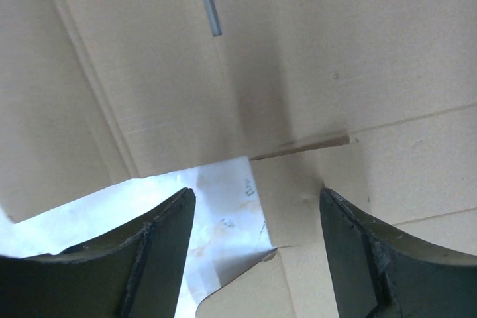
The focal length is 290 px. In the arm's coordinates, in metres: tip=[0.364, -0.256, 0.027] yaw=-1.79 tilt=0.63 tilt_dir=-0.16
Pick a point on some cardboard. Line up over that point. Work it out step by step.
Cardboard: pixel (381, 79)
Where the gripper would land: (257, 188)
Gap right in the image ~ 0.062 m
Gap up in the image ~ 0.059 m
Image right, in the arm's axes = (cos(yaw), sin(yaw)) = (cos(-1.79), sin(-1.79)) = (-0.217, -0.976)
Image up, in the arm's axes = (-sin(yaw), cos(yaw)) = (0.976, -0.217)
Move = gap right * image right + gap up * image up = 0.062 * (-0.217, -0.976) + 0.059 * (0.976, -0.217) = (0.044, -0.073) m
Goal = tip + move = (0.364, -0.256) + (0.044, -0.073) = (0.408, -0.329) m
Length of the move = sqrt(0.044**2 + (-0.073)**2) = 0.085 m
Lined up to begin with (within 0.02 m)? 0.085 >= 0.02, so no
